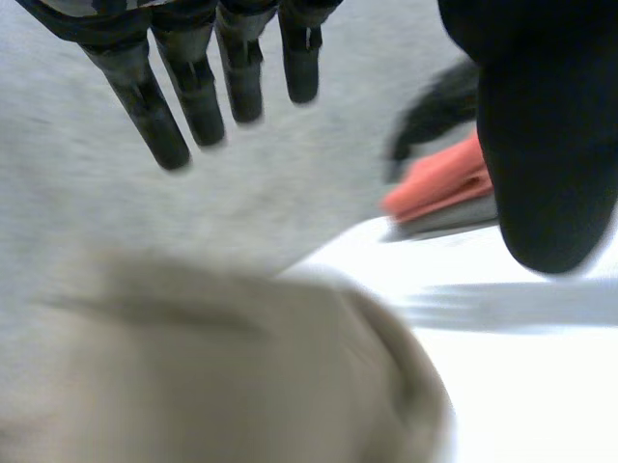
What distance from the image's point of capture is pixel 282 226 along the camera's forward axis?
847 millimetres

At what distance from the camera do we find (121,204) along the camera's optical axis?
644 millimetres

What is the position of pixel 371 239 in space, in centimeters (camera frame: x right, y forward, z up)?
(12.6, 77.9, -1.0)

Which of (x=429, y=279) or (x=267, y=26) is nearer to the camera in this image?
(x=429, y=279)

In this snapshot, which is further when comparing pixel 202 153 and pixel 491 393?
pixel 202 153

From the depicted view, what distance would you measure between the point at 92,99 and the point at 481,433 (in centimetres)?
71.1

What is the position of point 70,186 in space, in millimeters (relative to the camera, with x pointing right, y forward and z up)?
(-381, 600, 77)

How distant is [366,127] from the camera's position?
3.476ft

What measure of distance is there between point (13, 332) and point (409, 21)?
1.353 m

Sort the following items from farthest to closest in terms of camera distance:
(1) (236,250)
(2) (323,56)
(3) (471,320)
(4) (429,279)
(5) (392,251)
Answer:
1. (2) (323,56)
2. (1) (236,250)
3. (5) (392,251)
4. (4) (429,279)
5. (3) (471,320)

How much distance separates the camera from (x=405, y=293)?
0.473 m

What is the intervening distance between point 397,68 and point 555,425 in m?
1.159

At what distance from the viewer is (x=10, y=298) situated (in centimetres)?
53.8

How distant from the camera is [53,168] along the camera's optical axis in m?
0.588

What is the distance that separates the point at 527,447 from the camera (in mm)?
215

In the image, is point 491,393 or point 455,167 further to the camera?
point 455,167

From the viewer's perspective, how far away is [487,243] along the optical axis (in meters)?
0.513

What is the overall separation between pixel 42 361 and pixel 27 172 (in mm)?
283

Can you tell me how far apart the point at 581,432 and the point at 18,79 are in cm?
77.8

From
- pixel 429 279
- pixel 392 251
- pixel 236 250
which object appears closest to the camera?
pixel 429 279

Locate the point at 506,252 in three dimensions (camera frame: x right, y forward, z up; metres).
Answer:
(0.242, 0.464, -0.022)

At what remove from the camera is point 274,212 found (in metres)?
0.838

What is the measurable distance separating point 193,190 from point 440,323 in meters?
0.527
